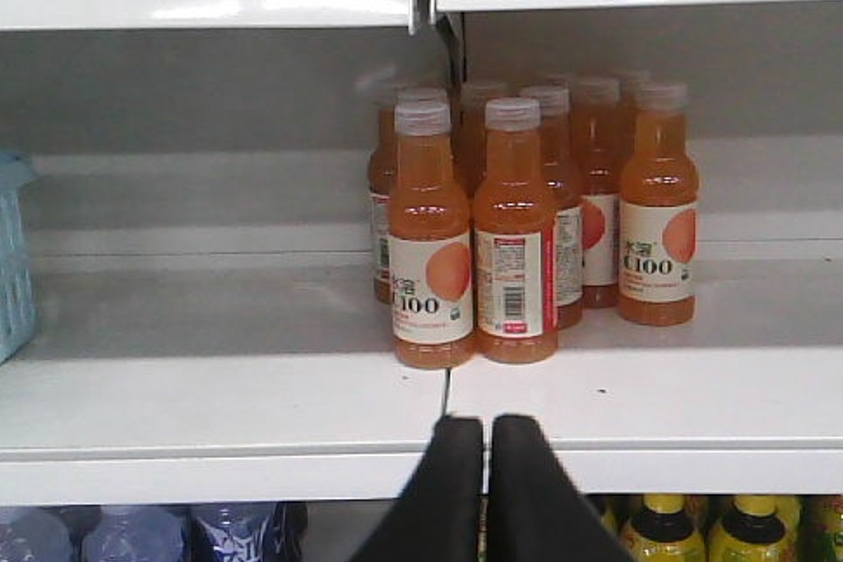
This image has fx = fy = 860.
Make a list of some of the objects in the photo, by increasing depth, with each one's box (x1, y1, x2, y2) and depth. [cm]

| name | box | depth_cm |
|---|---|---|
| orange sauce bottle | [473, 97, 558, 364] | 62.5 |
| orange sauce bottle | [389, 101, 475, 369] | 64.0 |
| orange sauce bottle | [454, 80, 508, 198] | 66.1 |
| orange sauce bottle | [520, 85, 582, 329] | 67.1 |
| orange sauce bottle | [619, 84, 699, 325] | 68.6 |
| orange sauce bottle | [570, 77, 622, 308] | 71.7 |

